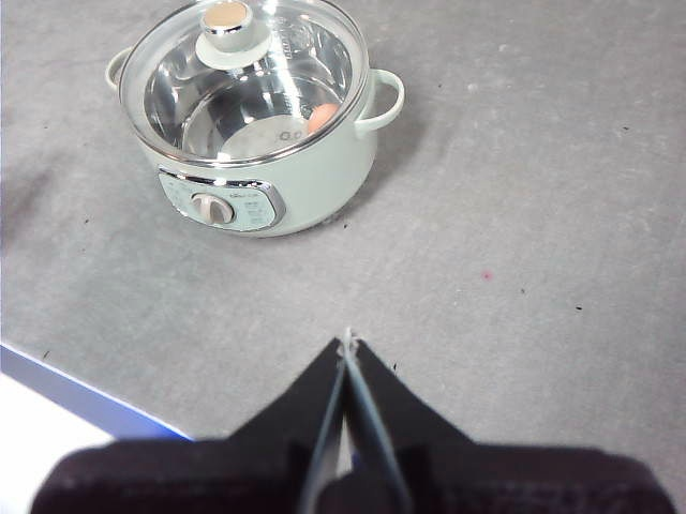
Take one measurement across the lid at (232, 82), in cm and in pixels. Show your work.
Real size ≈ 23.2 cm
Edges: (120, 82), (363, 82)
Size in the image = 363 − 120 = 243 px
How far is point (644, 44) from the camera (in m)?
0.615
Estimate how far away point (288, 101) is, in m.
0.563
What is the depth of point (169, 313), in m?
0.491
